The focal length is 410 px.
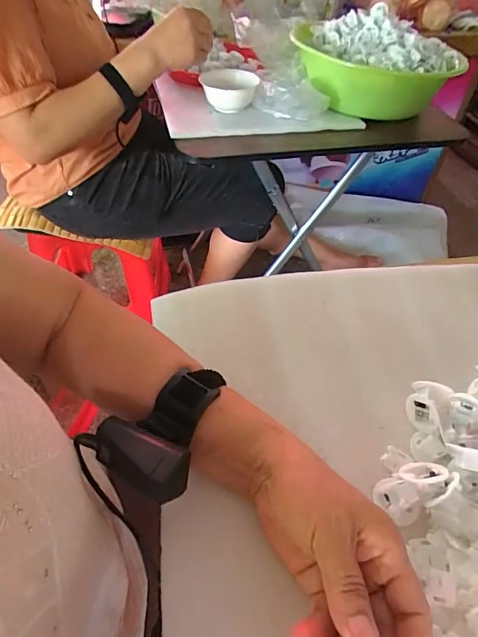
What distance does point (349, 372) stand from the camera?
1.284 feet

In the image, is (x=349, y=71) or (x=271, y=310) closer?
(x=271, y=310)

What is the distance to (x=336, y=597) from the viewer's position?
0.218m

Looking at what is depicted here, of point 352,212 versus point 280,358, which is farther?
point 352,212

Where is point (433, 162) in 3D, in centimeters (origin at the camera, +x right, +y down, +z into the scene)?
(71.2, -57.4, 152.0)

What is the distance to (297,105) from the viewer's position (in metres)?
0.763

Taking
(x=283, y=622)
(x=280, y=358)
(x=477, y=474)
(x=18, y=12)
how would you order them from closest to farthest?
(x=283, y=622)
(x=477, y=474)
(x=280, y=358)
(x=18, y=12)

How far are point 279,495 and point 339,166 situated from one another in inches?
54.04

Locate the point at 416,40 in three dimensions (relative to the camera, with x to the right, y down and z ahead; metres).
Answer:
(0.325, -0.509, 0.759)

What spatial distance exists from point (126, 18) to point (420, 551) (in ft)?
4.463

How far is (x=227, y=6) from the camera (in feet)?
3.587

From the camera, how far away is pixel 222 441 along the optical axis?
0.292 meters

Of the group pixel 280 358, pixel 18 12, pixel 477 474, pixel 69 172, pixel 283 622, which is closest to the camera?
pixel 283 622

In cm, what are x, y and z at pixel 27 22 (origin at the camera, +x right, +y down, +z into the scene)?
(-33.5, -47.0, 65.6)

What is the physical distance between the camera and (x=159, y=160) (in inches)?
33.87

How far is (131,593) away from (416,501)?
0.240 meters

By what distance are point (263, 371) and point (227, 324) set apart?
6.1 cm

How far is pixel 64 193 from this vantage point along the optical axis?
0.812 m

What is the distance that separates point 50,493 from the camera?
212 mm

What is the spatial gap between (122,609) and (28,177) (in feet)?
2.487

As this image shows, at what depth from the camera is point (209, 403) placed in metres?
0.300

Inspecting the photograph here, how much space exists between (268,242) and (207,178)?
0.415 meters
